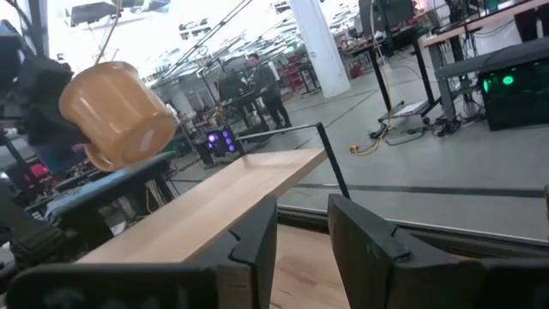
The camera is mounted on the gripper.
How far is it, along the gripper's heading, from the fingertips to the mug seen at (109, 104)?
24.6 cm
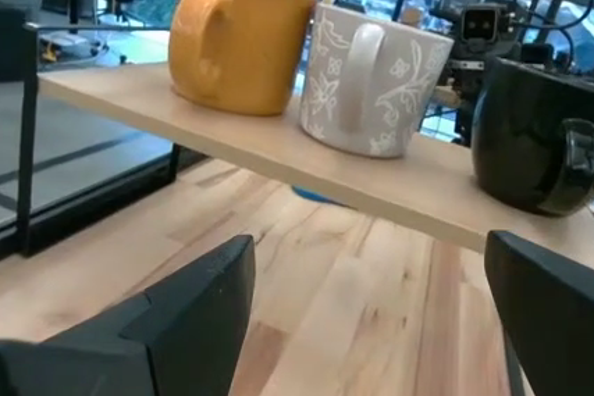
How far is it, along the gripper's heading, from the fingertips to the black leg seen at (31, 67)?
21.0 cm
